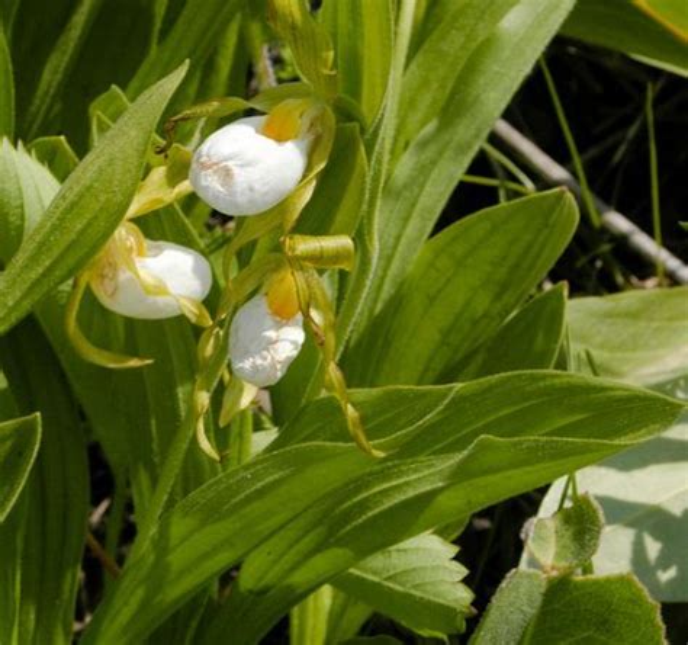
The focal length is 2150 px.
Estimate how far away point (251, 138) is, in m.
0.39
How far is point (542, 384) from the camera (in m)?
0.41
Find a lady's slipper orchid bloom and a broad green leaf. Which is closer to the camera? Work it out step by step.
Lady's slipper orchid bloom: pixel (253, 160), depth: about 38.6 cm
Broad green leaf: pixel (463, 289), depth: about 48.5 cm
Comparison: 38.6 < 48.5
Closer: lady's slipper orchid bloom
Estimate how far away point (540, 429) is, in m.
0.42
